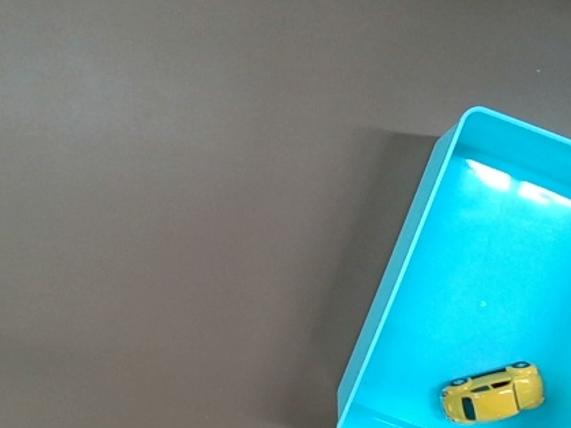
How wide is the yellow beetle car at (494, 395), so I know how far to open the claw?
(A) 10.8 cm (B) 2.3 cm (C) 5.0 cm
Answer: (C) 5.0 cm
How far is it from the yellow beetle car at (494, 395) over to the turquoise bin at (544, 252)?
(A) 28.1 cm (B) 15.9 cm
Answer: (B) 15.9 cm
Range to the turquoise bin at (544, 252)?
(A) 55.1 cm (B) 31.9 cm (C) 18.5 cm
Answer: (A) 55.1 cm
How much does the yellow beetle car at (494, 395) measure along its longest side?
(A) 17.6 cm (B) 10.3 cm (C) 6.1 cm
Answer: (B) 10.3 cm
